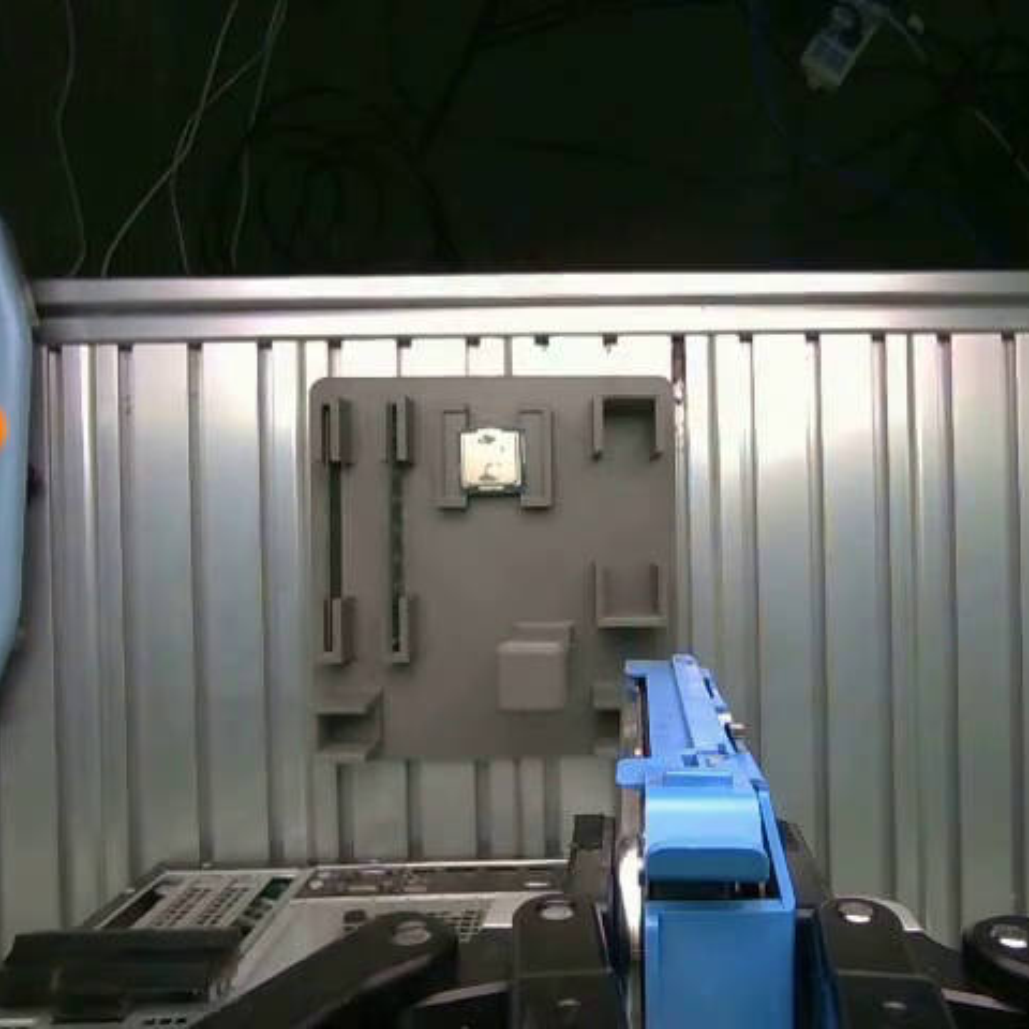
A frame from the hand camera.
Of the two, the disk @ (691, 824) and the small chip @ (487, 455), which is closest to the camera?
The disk, it seems.
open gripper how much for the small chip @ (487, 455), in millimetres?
About 35 millimetres across.
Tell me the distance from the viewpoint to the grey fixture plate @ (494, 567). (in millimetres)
Roughly 484 millimetres.
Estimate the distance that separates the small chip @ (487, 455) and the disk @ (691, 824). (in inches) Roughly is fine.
They're about 15 inches apart.
